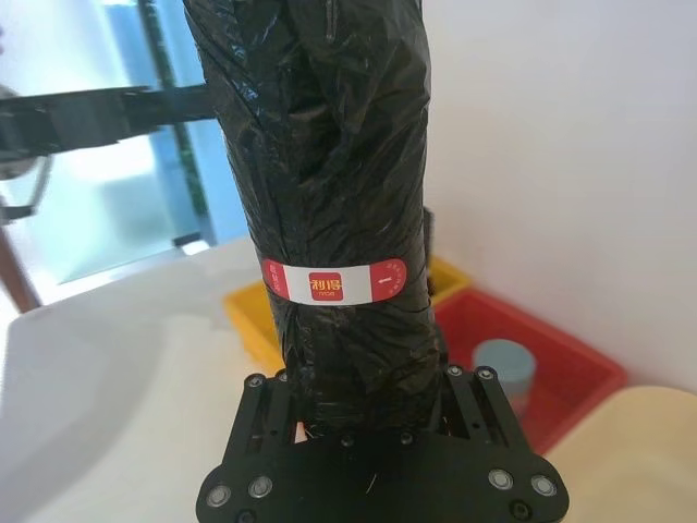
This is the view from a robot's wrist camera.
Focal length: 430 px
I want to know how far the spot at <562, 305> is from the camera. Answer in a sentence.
It's 16.2 in away.
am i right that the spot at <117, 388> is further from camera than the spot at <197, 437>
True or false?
true
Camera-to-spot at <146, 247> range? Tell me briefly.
Close to 89.0 in.
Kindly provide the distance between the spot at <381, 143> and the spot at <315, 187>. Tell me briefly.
roughly 0.6 in
